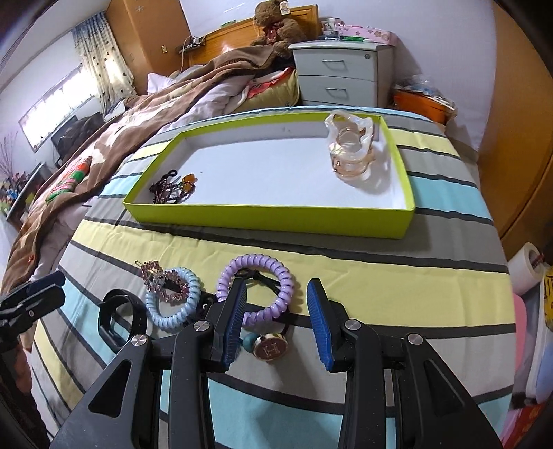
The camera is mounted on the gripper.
shallower of the pink rhinestone clip @ column 162, row 282 and the striped bench @ column 432, row 283	The striped bench.
the point at column 214, row 98 or the round charm @ column 270, row 348 farther away	The point at column 214, row 98.
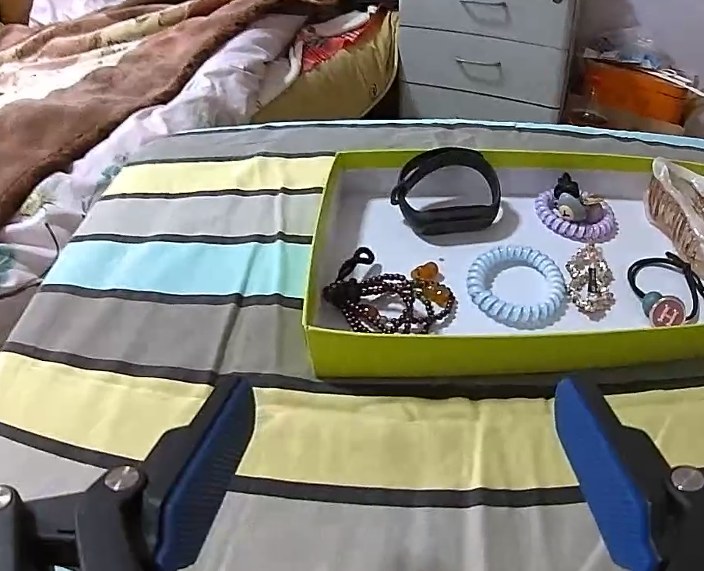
shallower of the point at column 75, row 348 and the green tray @ column 554, row 341	The green tray @ column 554, row 341.
the point at column 325, row 8 or the point at column 311, row 440 farther away	The point at column 325, row 8.
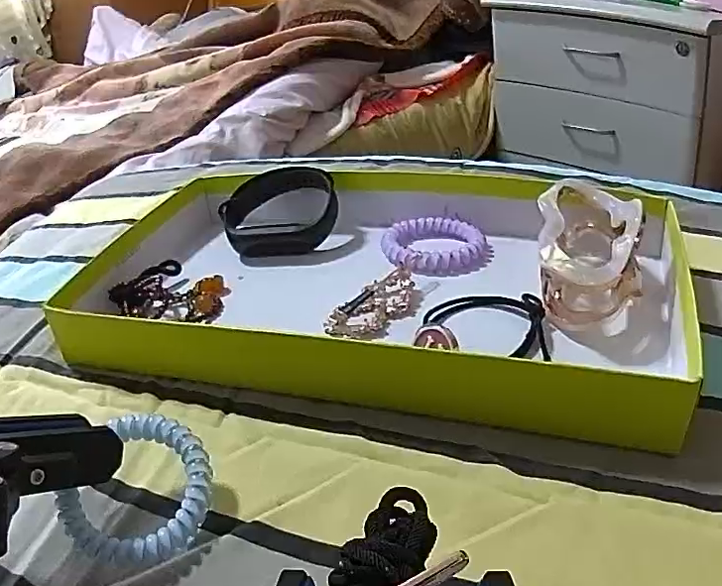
shallower of the lime-green tray @ column 375, row 387 and the point at column 546, row 523	The point at column 546, row 523.
the point at column 440, row 180 or the point at column 389, row 389 farther away	The point at column 440, row 180.
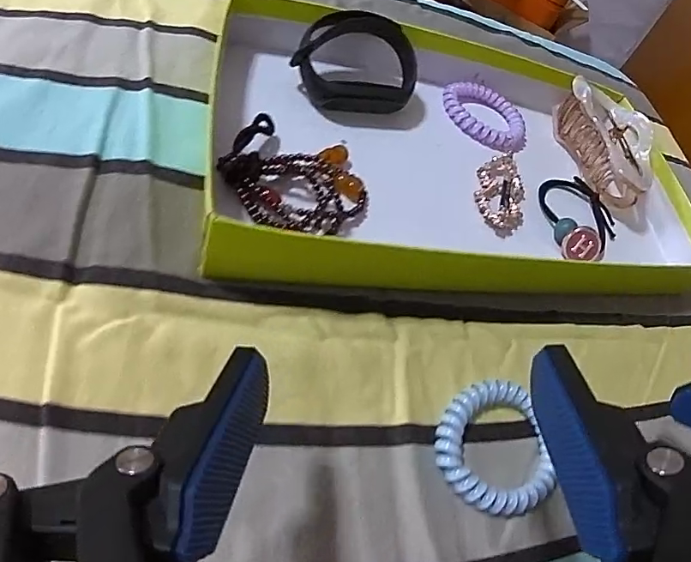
shallower of the point at column 585, row 250 and the lime-green tray @ column 457, row 267	The lime-green tray @ column 457, row 267.
the point at column 131, row 443 or the gold clip @ column 499, row 196 farther away	The gold clip @ column 499, row 196.
